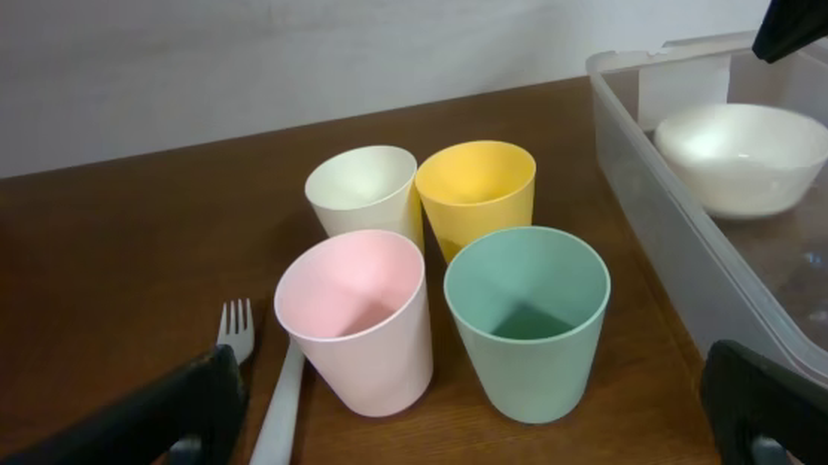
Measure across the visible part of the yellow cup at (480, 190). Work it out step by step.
Real span ≈ 7.5 cm
Opposite edges: (426, 213), (535, 169)
Span in the image = √((535 − 426)² + (213 − 169)²) = 118 px
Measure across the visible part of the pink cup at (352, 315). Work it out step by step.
Real span ≈ 9.6 cm
Opposite edges: (345, 234), (361, 413)
Span in the image = √((361 − 345)² + (413 − 234)²) = 180 px
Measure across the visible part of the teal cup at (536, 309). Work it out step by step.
Real span ≈ 9.9 cm
Opposite edges: (505, 229), (574, 407)
Span in the image = √((574 − 505)² + (407 − 229)²) = 191 px
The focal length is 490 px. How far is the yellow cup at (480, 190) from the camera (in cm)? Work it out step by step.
Distance = focal length × real span / span in the image = 490 × 7.5 / 118 = 31.1 cm
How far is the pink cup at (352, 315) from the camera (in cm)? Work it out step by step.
Distance = focal length × real span / span in the image = 490 × 9.6 / 180 = 26.1 cm
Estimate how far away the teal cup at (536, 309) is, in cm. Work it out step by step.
Distance = focal length × real span / span in the image = 490 × 9.9 / 191 = 25.4 cm
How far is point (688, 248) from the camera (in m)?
0.254
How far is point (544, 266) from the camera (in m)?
0.261
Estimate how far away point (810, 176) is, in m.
0.307
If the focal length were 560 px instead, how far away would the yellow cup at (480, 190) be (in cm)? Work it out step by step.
Distance = focal length × real span / span in the image = 560 × 7.5 / 118 = 35.6 cm
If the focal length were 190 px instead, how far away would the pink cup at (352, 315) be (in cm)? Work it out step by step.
Distance = focal length × real span / span in the image = 190 × 9.6 / 180 = 10.1 cm
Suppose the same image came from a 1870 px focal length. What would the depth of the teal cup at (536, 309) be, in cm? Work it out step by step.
Distance = focal length × real span / span in the image = 1870 × 9.9 / 191 = 96.9 cm
